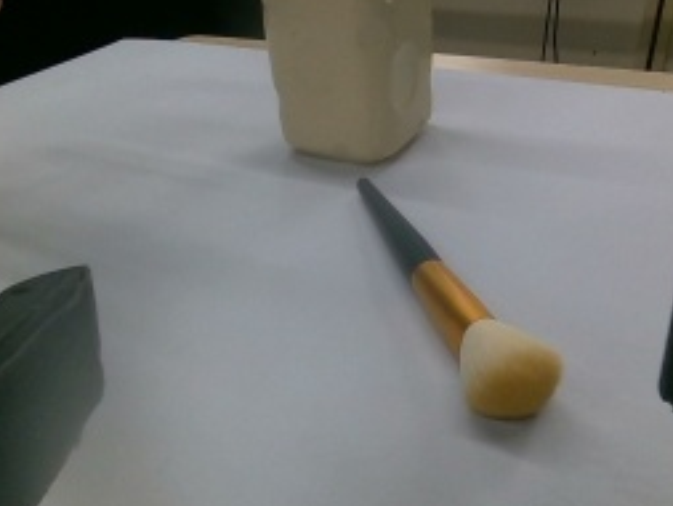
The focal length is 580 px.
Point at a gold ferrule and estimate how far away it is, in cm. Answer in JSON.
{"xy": [453, 307], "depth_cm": 21.6}
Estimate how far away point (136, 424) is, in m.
0.21
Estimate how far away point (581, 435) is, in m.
0.18
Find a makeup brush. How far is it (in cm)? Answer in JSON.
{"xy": [509, 363], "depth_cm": 17.9}
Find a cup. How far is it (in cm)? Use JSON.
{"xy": [349, 17], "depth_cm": 29.9}
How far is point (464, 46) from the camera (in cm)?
155.9
